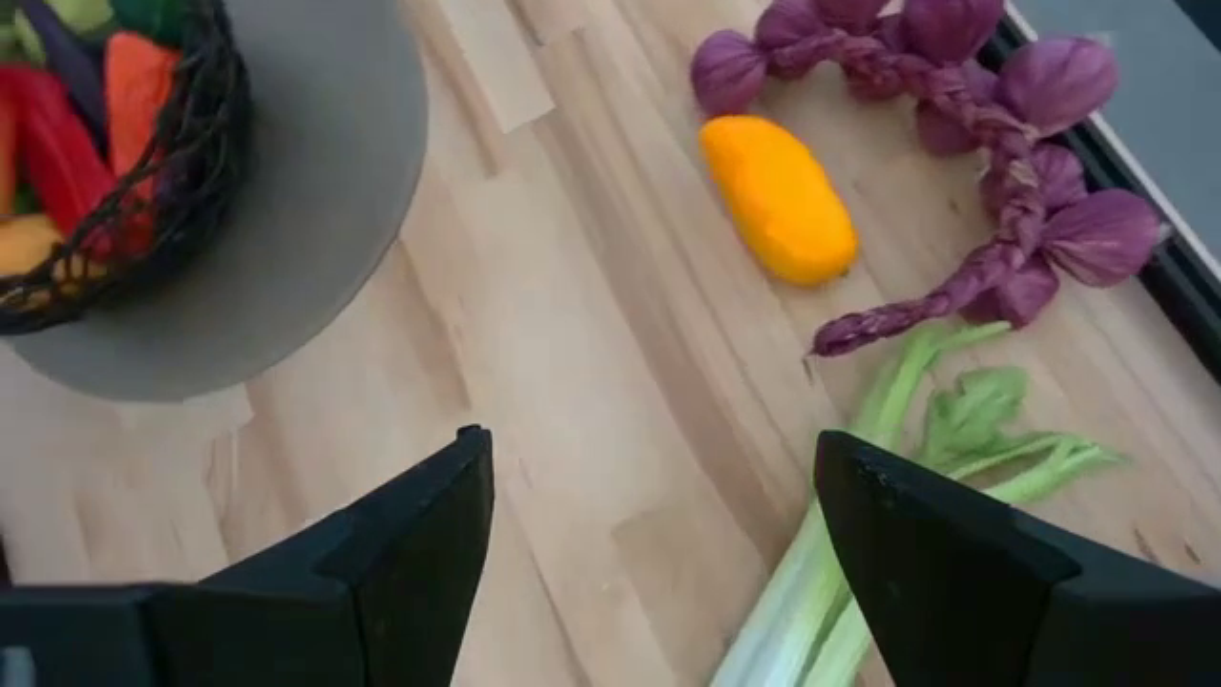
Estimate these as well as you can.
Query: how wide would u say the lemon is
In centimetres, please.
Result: 5.6
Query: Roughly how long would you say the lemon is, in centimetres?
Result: 10.8
